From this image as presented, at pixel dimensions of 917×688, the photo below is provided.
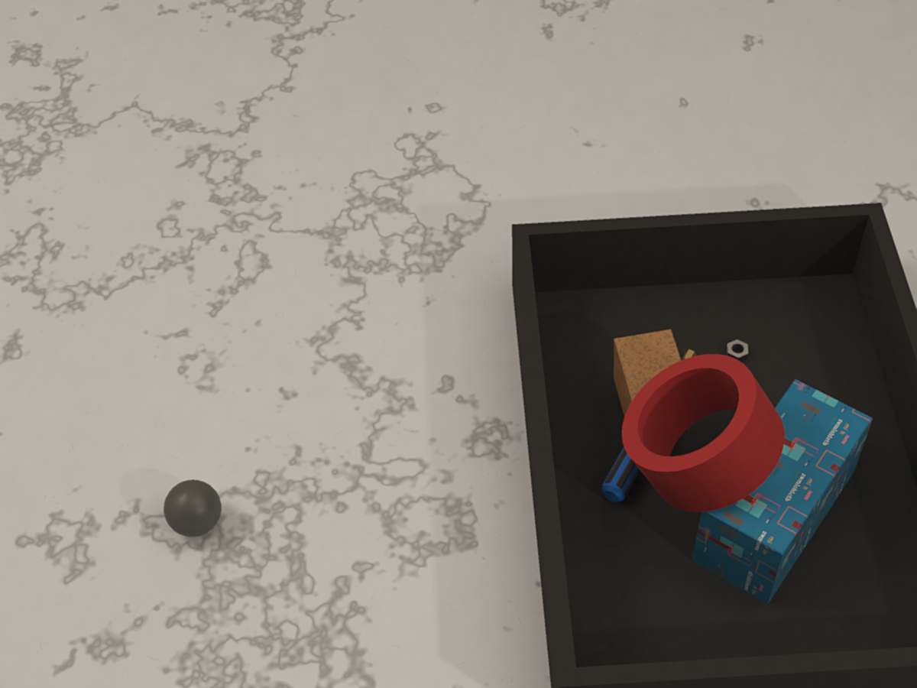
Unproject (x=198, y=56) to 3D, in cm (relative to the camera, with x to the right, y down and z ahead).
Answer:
(-25.9, -28.6, 137.4)

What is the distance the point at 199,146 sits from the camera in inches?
50.91

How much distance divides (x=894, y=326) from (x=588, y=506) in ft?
0.906

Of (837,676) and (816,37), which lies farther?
(816,37)

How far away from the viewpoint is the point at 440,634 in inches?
38.34

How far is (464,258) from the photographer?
119.5 centimetres

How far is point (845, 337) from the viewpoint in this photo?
1.123m

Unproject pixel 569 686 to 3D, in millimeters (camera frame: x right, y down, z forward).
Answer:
(70, 215, 867)

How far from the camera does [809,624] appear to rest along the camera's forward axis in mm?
966

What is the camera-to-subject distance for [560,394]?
1.097 m

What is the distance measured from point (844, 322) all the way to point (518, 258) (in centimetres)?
27.7

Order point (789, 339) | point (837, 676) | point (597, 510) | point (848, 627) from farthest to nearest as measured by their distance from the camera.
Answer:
point (789, 339), point (597, 510), point (848, 627), point (837, 676)

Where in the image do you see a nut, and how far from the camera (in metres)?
[739,347], 1.115 metres

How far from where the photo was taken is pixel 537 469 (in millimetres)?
968

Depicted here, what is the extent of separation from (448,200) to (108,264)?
1.000ft

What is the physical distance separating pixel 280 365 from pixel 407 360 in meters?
0.105

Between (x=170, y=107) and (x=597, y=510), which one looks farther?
(x=170, y=107)

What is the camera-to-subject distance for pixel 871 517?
1.018 meters
